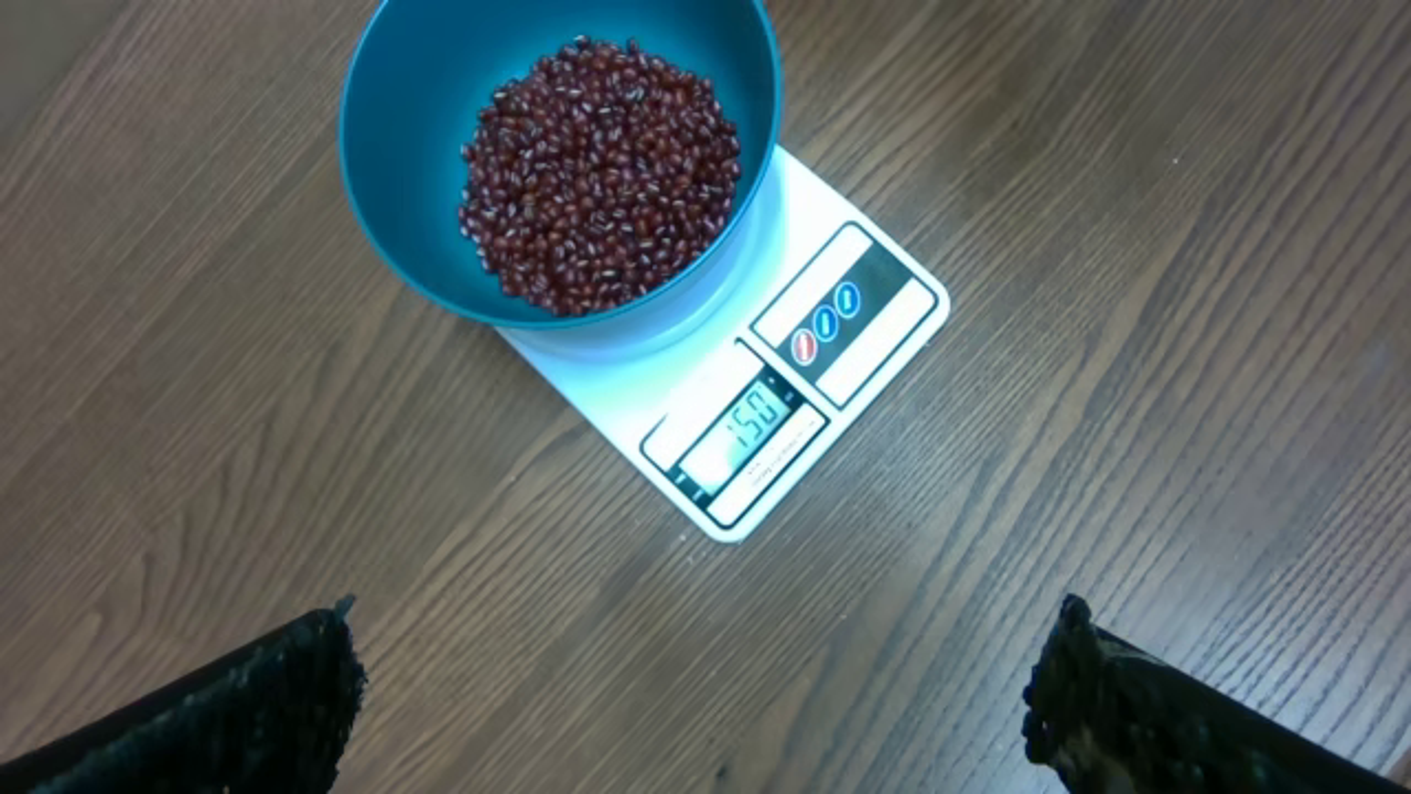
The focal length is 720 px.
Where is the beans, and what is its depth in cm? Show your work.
Pixel: (594, 170)
Endpoints: (479, 257), (713, 92)
Span in pixels = √((713 - 479)² + (257 - 92)²) = 286 px
Physical span ≈ 12.6 cm
Distance from the camera = focal length · physical span / span in pixels = 720 · 12.6 / 286 = 31.7 cm
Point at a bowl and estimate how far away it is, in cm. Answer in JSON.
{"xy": [397, 204], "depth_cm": 28.9}
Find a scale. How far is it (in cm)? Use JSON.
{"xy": [887, 256], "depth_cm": 32.1}
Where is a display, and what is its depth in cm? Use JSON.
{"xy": [748, 420], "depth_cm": 32.0}
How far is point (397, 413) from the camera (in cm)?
36.2
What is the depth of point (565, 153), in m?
0.307
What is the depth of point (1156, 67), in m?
0.336
